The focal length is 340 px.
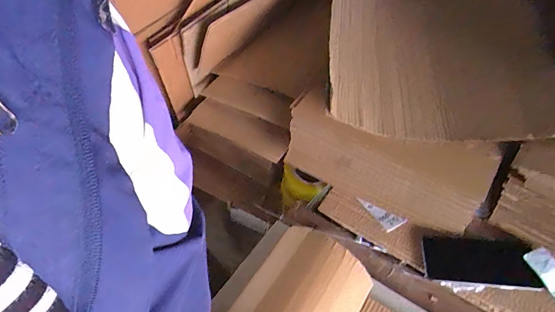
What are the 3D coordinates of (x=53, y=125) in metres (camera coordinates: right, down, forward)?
(-0.087, -0.012, 0.132)

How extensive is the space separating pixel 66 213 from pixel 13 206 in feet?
0.060

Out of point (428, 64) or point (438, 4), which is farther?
point (428, 64)

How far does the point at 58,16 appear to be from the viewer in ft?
0.441

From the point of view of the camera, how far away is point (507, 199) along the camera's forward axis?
56.4 centimetres

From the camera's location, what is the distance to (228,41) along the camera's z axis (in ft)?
3.165

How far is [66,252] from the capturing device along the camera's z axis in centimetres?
14.1

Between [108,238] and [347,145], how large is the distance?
508mm

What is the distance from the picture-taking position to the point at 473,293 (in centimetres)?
52.2

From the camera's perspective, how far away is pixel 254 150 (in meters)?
0.785

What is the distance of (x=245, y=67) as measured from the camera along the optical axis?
993 millimetres

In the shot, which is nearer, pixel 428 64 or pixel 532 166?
pixel 532 166

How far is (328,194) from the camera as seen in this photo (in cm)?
66.7

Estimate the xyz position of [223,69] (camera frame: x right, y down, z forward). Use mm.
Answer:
(-156, -252, 993)

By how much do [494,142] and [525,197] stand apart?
101 millimetres

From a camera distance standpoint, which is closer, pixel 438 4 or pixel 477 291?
pixel 438 4

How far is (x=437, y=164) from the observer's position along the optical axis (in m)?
0.535

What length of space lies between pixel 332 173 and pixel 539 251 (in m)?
0.346

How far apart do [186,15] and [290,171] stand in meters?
0.480

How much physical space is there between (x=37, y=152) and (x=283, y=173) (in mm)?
669

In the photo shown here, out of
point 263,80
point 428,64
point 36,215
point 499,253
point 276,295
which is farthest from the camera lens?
point 263,80

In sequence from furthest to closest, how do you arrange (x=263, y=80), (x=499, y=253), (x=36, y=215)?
(x=263, y=80) > (x=499, y=253) > (x=36, y=215)

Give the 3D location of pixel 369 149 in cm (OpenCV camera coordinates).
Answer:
(15.9, -1.1, 59.1)
